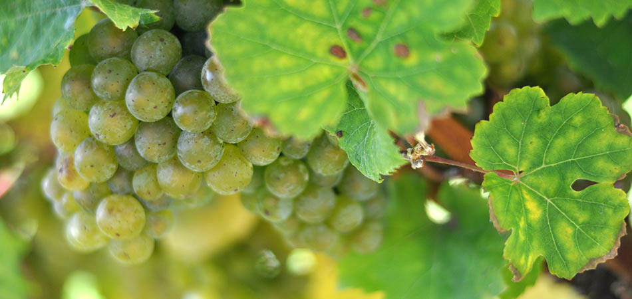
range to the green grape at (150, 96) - 21.4 cm
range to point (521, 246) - 22.0 cm
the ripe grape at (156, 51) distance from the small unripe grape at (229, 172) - 4.0 cm
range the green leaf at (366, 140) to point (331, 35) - 3.2 cm
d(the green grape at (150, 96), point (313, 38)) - 5.1 cm
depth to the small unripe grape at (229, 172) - 22.9 cm
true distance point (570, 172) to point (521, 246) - 2.5 cm
